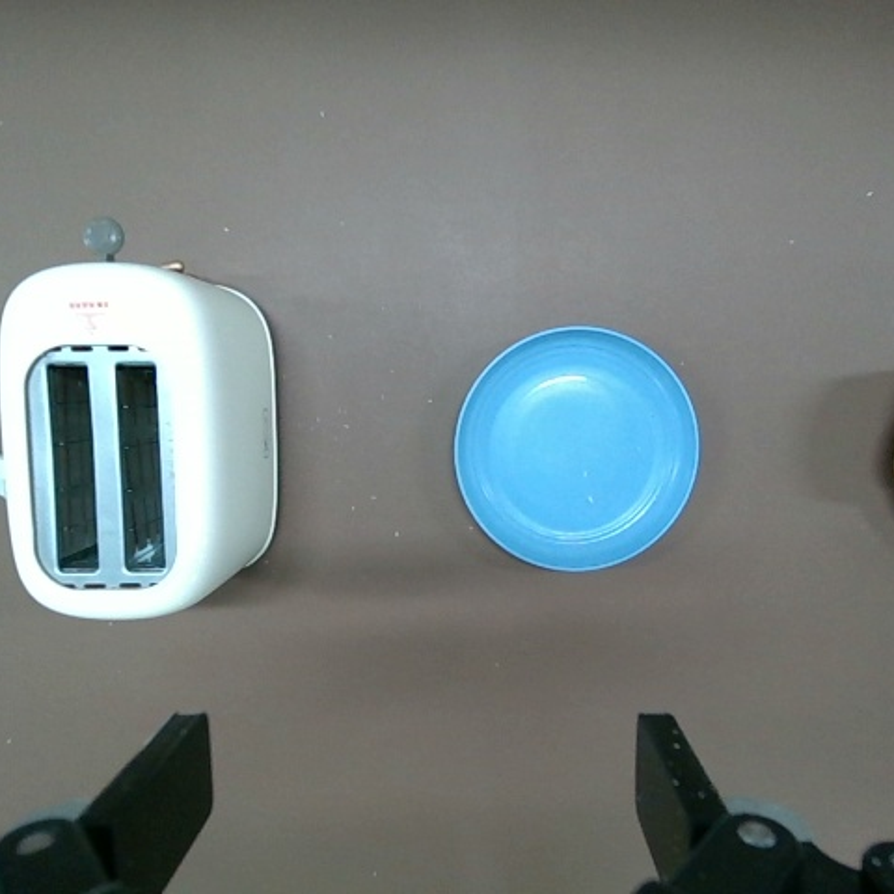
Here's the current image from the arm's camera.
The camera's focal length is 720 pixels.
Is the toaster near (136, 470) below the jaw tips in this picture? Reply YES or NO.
NO.

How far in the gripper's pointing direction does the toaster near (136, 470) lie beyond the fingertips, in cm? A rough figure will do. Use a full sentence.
Ignoring sideways offset, the toaster near (136, 470) is ahead of the fingertips along the gripper's pointing direction by 31cm.

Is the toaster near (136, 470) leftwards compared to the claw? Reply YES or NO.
YES.

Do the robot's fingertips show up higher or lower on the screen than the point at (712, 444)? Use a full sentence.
The robot's fingertips are lower in the image.

